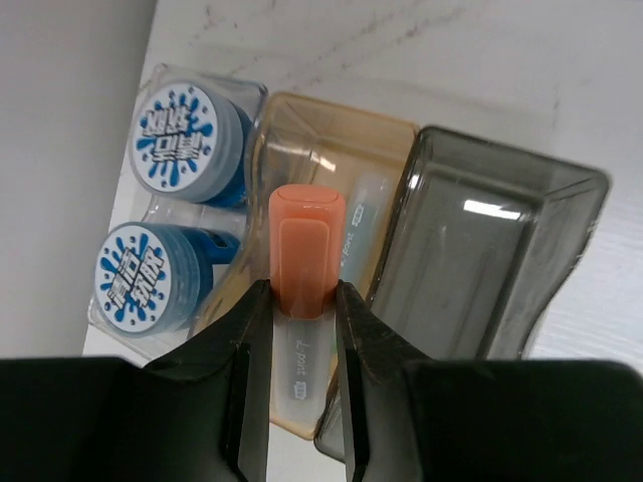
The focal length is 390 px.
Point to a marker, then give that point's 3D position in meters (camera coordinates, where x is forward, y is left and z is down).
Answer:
(305, 251), at (0.122, 0.006, 0.001)

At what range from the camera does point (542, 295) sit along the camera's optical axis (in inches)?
7.04

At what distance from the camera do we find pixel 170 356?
0.264ft

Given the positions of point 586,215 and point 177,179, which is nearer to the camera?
point 586,215

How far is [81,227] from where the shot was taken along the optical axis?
323mm

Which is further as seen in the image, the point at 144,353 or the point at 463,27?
the point at 144,353

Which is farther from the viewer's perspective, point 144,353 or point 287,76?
point 144,353

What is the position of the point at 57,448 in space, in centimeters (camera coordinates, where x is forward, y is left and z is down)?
(3.1, 2.1, 1.6)

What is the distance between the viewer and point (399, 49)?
0.246m

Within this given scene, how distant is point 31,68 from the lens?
26.3 centimetres

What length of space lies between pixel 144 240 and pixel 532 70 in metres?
0.237

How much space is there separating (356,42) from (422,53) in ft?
0.145

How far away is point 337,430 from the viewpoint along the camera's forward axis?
7.36 inches

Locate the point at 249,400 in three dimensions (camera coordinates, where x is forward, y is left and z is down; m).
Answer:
(0.086, 0.016, 0.034)

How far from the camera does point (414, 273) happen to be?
0.239 meters

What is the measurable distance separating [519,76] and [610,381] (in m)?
0.237

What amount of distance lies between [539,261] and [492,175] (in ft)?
0.171

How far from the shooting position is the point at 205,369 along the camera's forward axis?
0.070 metres
